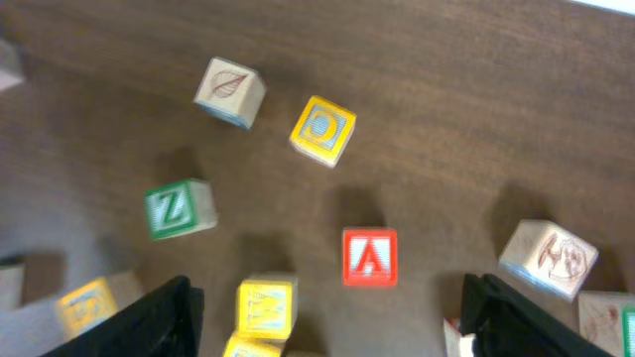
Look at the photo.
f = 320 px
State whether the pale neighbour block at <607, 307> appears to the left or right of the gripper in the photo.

right

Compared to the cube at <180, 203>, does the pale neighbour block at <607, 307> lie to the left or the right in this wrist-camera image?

right

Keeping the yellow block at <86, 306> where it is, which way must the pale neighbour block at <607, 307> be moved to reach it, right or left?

left

